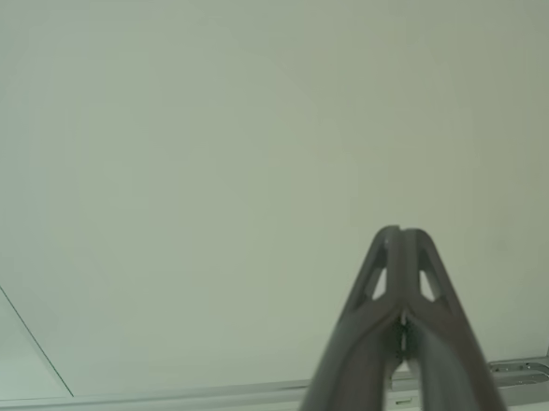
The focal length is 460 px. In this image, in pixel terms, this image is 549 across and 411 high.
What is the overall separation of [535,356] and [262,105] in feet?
2.86

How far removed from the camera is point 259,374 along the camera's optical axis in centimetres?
112.9

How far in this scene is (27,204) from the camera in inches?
36.83

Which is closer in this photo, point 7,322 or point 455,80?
point 455,80

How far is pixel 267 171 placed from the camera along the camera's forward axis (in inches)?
32.87

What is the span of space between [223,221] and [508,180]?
53.5 cm

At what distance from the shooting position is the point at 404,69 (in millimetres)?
703

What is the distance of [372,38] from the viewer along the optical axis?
0.69m

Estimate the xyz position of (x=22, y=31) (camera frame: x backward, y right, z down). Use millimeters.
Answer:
(-766, -360, -256)

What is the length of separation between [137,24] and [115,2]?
0.04 metres

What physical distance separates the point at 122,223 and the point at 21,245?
0.675 feet

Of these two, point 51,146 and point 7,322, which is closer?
point 51,146

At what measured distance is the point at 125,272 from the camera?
99.9 cm

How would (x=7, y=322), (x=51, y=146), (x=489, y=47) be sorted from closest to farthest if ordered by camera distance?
(x=489, y=47) → (x=51, y=146) → (x=7, y=322)

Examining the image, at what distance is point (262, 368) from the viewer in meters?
1.12

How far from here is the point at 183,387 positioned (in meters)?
1.18

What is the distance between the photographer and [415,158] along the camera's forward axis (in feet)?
2.56

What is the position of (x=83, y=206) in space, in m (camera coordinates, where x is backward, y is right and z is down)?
(-0.925, -0.332, 0.002)

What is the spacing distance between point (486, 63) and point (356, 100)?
0.713ft

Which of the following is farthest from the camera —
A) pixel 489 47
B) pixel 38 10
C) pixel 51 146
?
pixel 51 146

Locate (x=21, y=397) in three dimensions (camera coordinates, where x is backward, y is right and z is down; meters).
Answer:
(-1.257, -0.594, 0.462)

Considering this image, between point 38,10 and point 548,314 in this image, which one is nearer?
point 38,10

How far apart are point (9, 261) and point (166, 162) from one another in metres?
0.40
